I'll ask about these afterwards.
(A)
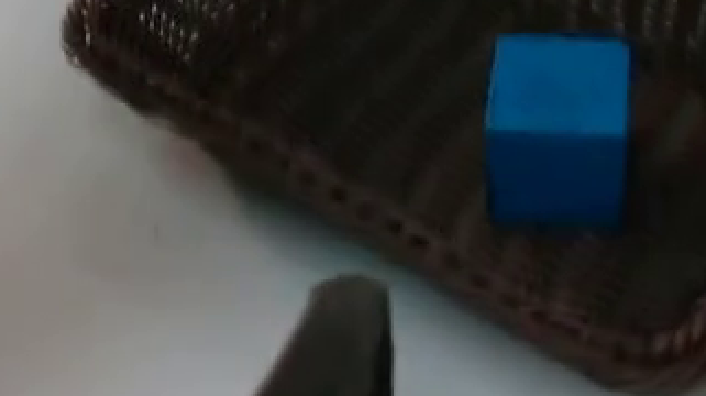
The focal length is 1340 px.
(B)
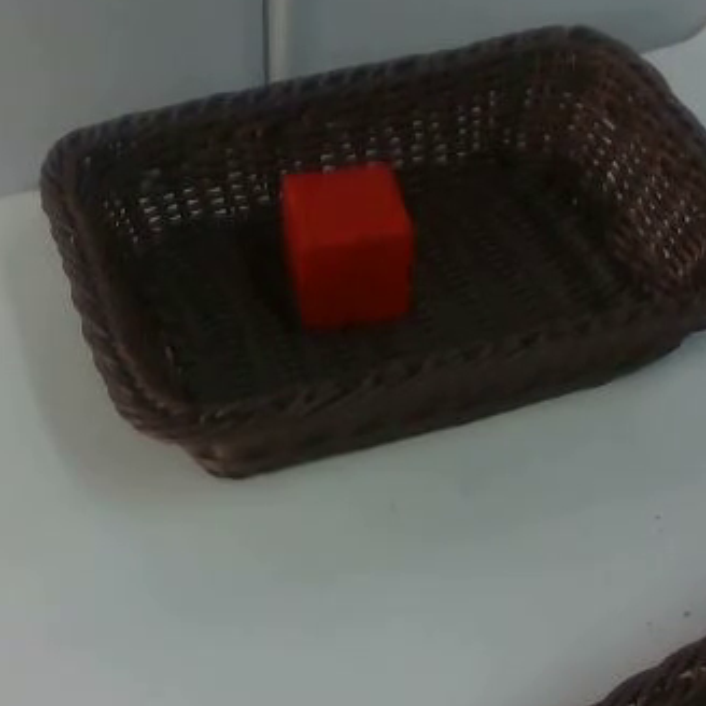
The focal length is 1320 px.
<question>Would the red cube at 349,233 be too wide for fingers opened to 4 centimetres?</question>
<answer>Yep</answer>
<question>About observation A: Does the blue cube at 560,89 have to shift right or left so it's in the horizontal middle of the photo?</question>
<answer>left</answer>
